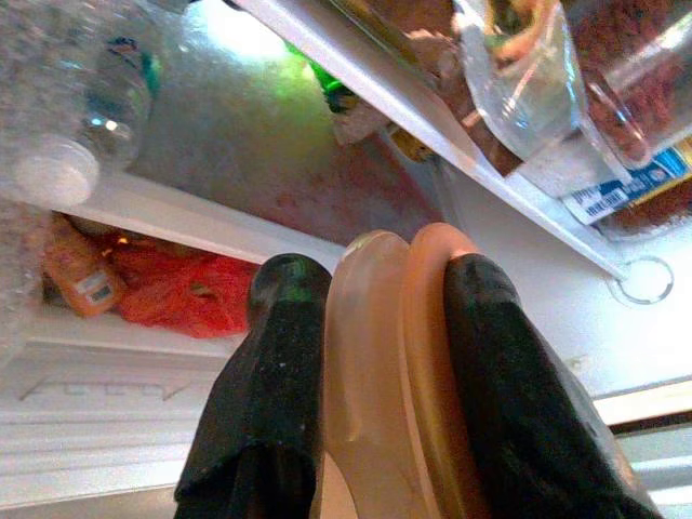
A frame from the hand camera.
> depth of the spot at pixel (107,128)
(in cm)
Roughly 21.4 cm
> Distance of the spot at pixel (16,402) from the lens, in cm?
Roughly 54.7 cm
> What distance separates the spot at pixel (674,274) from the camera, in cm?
Roughly 38.8 cm
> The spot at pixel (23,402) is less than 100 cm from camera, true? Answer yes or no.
Yes
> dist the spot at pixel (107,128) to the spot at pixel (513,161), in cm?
Roughly 19.7 cm
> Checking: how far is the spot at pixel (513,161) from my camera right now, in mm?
Roughly 211 mm
